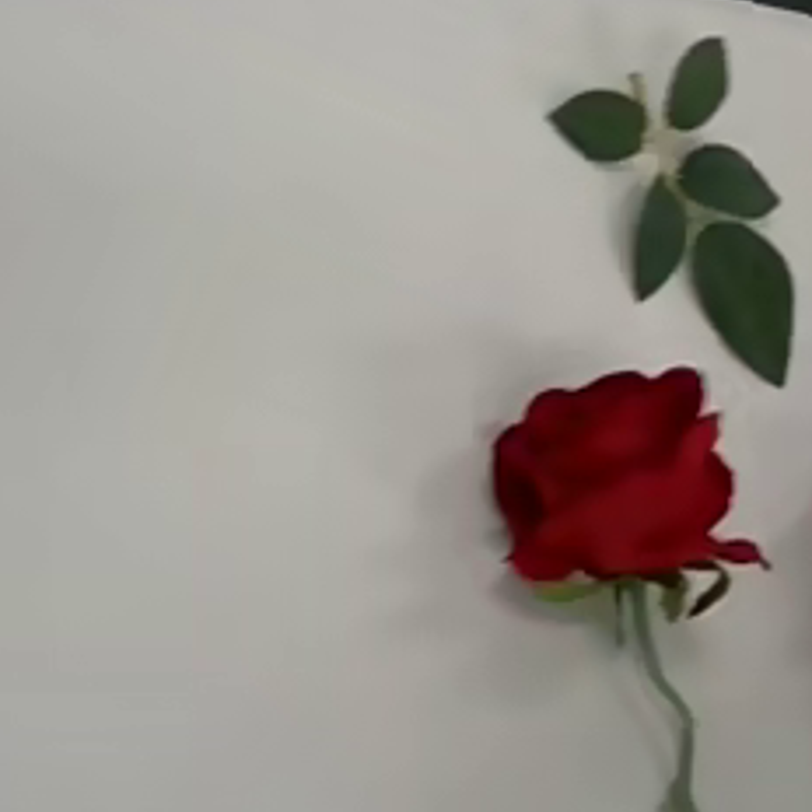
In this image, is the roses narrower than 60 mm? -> No.
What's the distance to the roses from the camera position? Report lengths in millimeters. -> About 426 mm.
